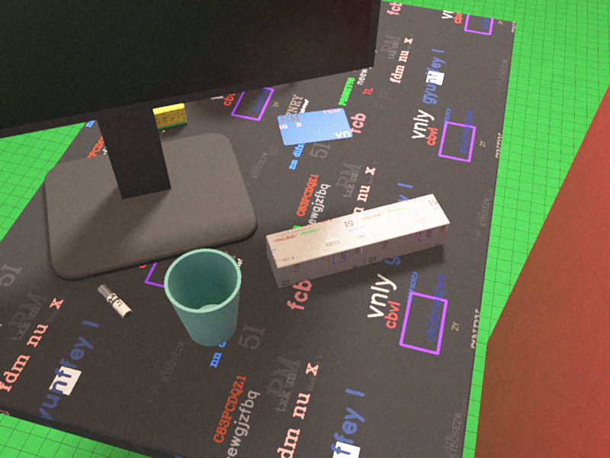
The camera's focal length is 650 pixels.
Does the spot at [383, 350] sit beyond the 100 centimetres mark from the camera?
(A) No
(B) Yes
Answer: A
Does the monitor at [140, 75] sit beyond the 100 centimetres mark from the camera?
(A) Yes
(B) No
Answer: B
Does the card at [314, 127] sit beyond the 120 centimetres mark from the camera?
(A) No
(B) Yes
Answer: A
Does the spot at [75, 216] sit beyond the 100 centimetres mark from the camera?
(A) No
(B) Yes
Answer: A
